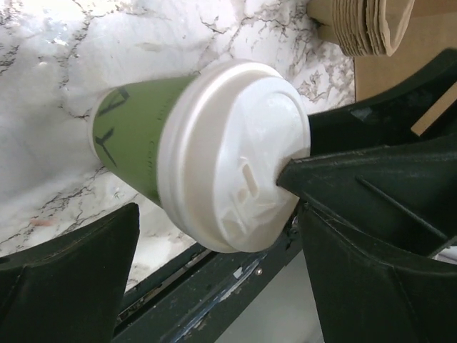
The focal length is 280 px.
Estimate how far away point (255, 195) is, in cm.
12.3
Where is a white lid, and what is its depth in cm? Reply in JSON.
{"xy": [237, 125], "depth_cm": 10.3}
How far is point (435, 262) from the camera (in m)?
0.071
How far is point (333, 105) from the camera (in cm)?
45.3
